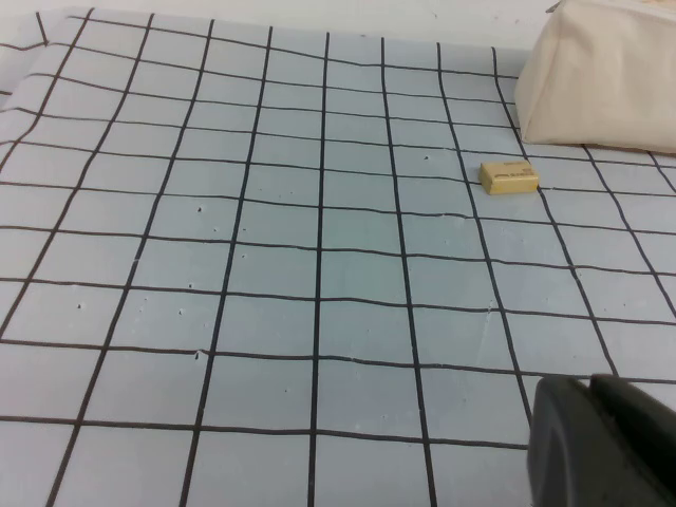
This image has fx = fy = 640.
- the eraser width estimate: 0.021 meters
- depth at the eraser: 0.410 meters
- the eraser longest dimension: 0.036 meters
